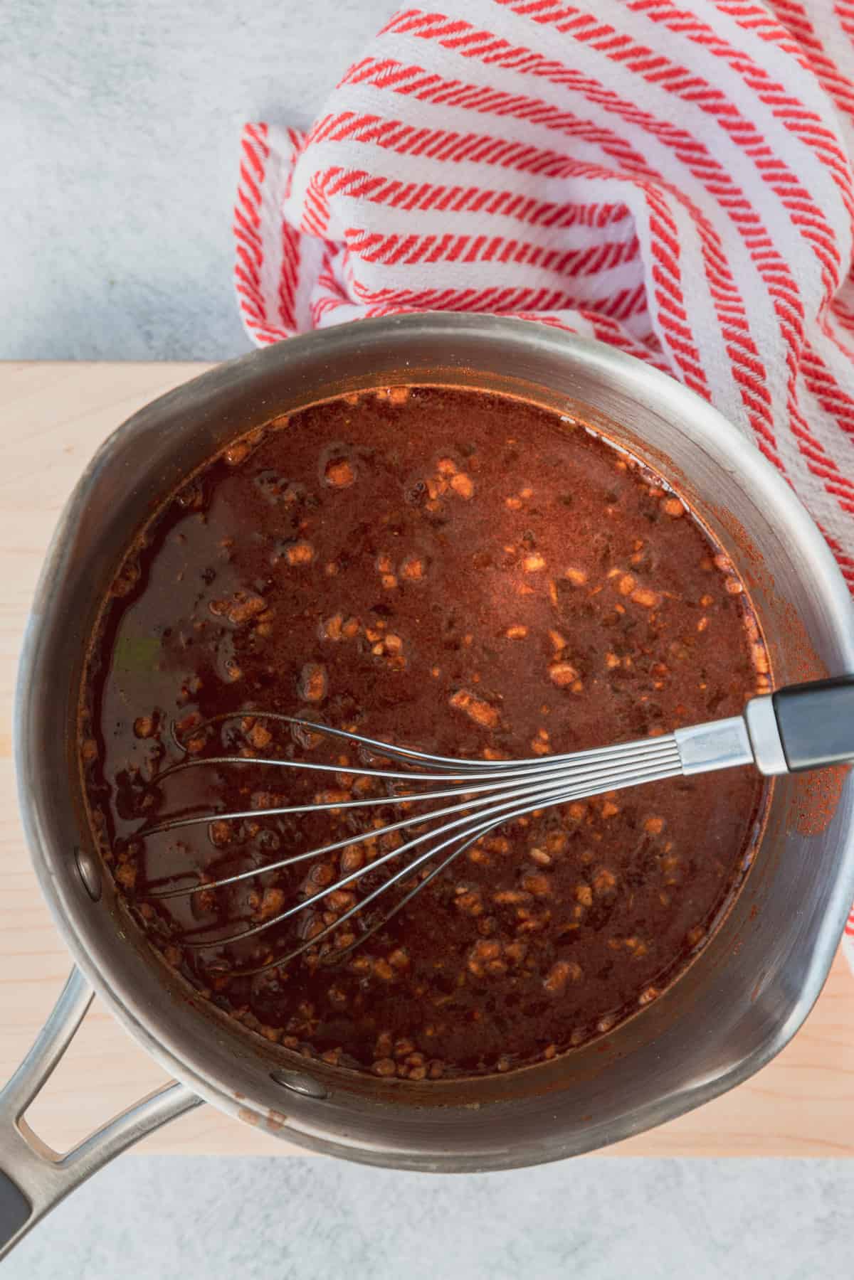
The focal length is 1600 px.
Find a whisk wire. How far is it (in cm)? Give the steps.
Position in the image: (455, 832)
Edge pixels: (151, 894), (677, 748)
Span in the image = sqrt((677 - 151)**2 + (894 - 748)**2) = 546 px
Physical span ~ 13.0 cm
Depth = focal length * physical span / span in the image = 1600 * 13.0 / 546 = 38.1 cm
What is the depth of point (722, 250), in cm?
42.9
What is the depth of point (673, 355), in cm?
42.3
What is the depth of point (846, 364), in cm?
43.2
